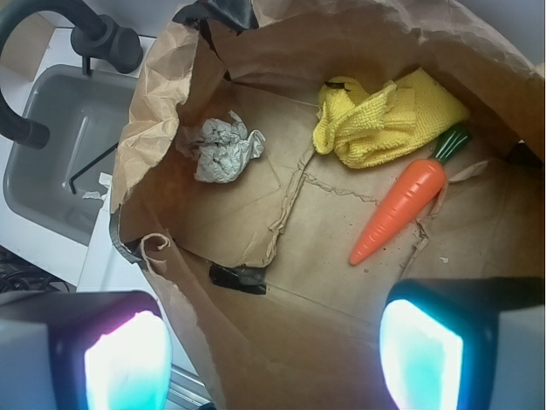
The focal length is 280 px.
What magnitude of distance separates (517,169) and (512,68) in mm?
86

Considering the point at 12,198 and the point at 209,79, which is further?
the point at 12,198

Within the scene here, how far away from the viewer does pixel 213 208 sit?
0.269 meters

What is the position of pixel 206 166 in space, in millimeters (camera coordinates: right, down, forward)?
(-43, -34, 231)

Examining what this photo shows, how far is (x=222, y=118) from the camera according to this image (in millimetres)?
264

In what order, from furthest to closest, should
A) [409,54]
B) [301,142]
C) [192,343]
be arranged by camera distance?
1. [301,142]
2. [409,54]
3. [192,343]

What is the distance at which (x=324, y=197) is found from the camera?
0.253 meters

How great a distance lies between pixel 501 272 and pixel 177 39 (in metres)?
0.260

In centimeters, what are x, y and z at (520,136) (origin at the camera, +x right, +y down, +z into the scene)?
(17.8, -4.9, 17.4)

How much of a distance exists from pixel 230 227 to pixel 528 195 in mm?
235

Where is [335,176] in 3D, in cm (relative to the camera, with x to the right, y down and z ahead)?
(6.8, -2.9, 25.2)

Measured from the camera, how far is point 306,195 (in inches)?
10.10

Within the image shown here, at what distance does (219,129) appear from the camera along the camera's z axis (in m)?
0.223

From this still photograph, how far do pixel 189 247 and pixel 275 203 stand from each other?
0.091m

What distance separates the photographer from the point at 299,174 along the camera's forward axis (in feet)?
0.848

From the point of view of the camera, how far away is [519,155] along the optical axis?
0.620 ft

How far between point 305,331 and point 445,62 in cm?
22.0

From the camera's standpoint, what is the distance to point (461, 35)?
147 millimetres

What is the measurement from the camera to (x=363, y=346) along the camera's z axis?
0.221 meters

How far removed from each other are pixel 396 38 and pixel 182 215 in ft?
0.729

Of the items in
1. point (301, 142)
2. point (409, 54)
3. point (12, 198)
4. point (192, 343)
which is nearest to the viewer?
point (192, 343)

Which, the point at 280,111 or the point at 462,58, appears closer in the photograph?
the point at 462,58
